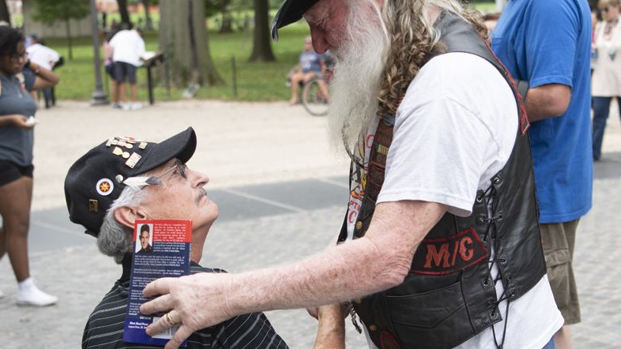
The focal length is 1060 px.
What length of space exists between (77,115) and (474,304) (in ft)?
64.9

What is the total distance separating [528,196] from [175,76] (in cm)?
2384

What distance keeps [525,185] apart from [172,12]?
2361cm

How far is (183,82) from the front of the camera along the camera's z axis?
2587cm

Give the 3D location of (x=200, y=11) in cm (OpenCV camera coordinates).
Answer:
(-257, -383, 2560)

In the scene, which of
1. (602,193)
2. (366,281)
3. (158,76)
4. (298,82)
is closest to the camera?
(366,281)

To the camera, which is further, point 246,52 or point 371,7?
point 246,52

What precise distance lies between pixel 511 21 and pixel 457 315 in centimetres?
209

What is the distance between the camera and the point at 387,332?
239 centimetres

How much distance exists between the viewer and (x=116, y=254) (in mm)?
2552

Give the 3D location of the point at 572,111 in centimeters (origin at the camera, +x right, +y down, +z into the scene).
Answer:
(102, -25, 407)

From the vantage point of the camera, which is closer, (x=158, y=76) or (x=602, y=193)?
(x=602, y=193)

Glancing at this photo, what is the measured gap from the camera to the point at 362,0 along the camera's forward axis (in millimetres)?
2326

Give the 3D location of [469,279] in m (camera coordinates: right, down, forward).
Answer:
(0.35, 0.23, 2.31)

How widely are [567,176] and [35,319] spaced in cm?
419

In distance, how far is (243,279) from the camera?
217cm

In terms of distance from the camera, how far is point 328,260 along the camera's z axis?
7.00ft

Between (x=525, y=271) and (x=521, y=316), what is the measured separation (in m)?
0.11

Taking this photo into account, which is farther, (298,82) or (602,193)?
(298,82)

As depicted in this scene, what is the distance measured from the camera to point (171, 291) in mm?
2204

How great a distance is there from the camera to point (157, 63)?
85.0ft

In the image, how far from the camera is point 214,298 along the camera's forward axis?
7.09 ft

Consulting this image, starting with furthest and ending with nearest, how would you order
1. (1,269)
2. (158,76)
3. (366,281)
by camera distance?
(158,76)
(1,269)
(366,281)
